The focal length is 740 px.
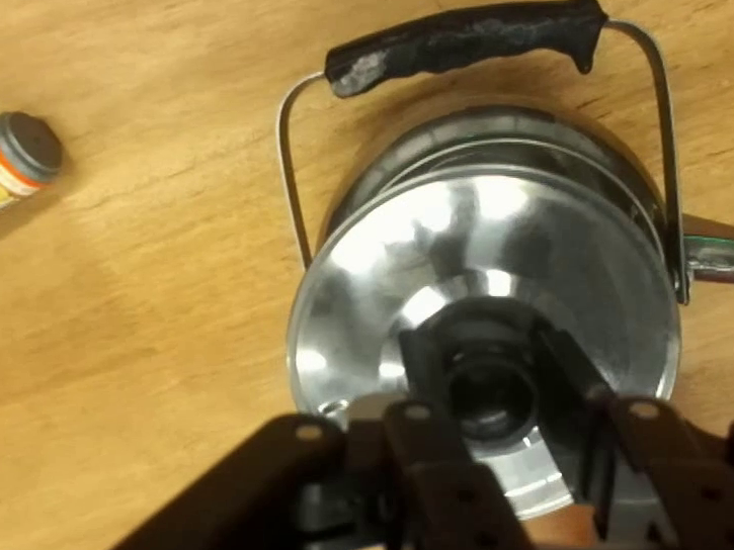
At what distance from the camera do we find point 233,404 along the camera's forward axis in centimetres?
31.8

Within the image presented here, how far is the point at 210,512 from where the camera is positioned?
0.098m

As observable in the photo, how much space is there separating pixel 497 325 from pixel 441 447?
58 mm

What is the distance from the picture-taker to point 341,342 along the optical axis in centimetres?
18.2

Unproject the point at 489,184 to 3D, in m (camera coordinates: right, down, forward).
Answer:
(0.028, -0.020, 0.168)

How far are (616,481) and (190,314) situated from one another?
0.699 ft

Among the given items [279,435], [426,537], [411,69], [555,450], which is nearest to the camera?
[426,537]

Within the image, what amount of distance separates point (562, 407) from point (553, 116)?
0.086 metres

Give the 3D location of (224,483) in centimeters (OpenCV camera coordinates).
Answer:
(-2.0, 3.0, 10.4)

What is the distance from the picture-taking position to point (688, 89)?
0.867ft

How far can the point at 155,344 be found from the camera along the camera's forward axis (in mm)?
311

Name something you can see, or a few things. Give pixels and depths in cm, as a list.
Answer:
- handle (472,39): 20.1 cm

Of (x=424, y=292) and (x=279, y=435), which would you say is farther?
(x=424, y=292)

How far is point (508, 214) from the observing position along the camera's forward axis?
0.169 meters

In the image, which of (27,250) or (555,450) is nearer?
(555,450)

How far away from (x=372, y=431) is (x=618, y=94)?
0.188 m

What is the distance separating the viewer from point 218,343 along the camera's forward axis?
1.013 ft

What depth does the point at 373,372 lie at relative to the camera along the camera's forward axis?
184 mm
